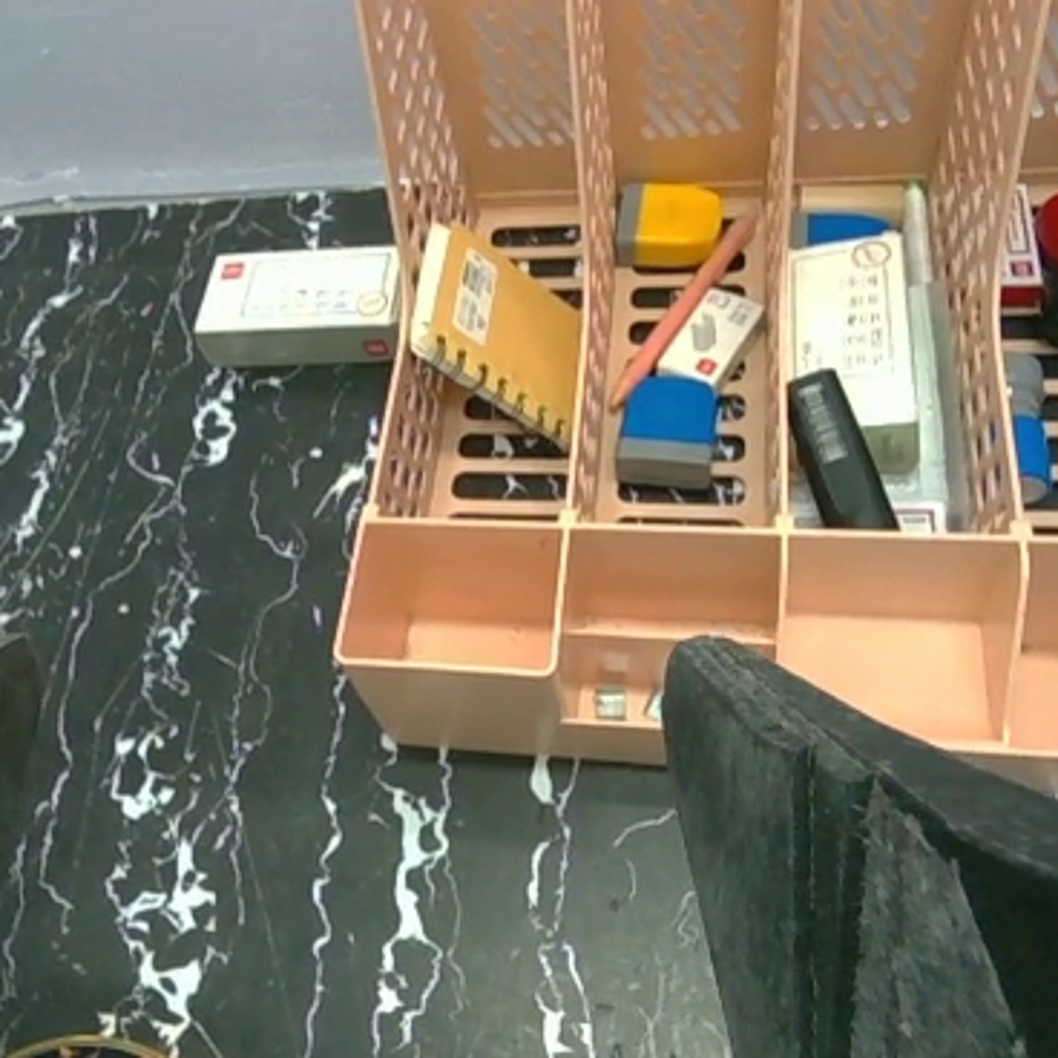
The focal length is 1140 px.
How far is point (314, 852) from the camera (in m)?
0.478
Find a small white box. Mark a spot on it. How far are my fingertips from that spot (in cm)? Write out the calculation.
Where the fingertips would meet: pixel (340, 655), depth ≈ 14.9 cm
Small white box: pixel (306, 303), depth ≈ 59.7 cm
Forward = object depth - fingertip depth = 59.7 - 14.9 = 44.8 cm
Right of the fingertips ≈ -4.2 cm
Down from the fingertips ≈ -13.5 cm
Total distance = √(forward² + right² + down²) = √(44.8² + (-4.2)² + (-13.5)²) = 47.0 cm
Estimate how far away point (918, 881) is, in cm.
8.1
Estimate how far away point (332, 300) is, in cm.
59.3
